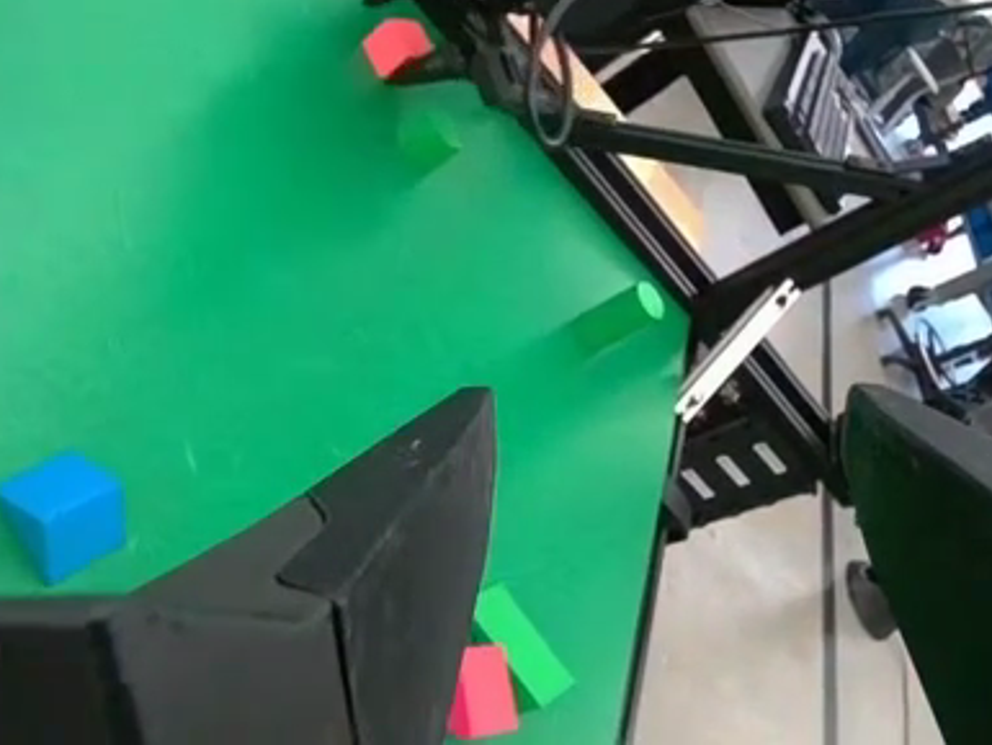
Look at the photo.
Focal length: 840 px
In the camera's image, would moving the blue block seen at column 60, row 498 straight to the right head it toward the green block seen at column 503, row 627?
yes
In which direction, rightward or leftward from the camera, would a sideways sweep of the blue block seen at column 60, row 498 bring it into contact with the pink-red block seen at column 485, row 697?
rightward
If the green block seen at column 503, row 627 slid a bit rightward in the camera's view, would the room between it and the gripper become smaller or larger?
smaller
